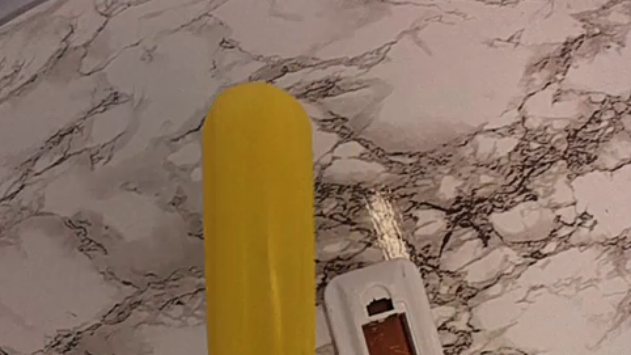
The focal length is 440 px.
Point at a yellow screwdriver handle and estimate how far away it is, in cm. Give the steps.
Pixel: (257, 127)
Edges: (208, 296), (315, 293)
Apparent span = sqrt((315 - 208)^2 + (296 - 293)^2) = 107 px
True span: about 1.7 cm
Depth = focal length * true span / apparent span = 440 * 1.7 / 107 = 7.0 cm
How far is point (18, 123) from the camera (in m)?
0.319
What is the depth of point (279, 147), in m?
0.067
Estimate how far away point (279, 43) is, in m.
0.289
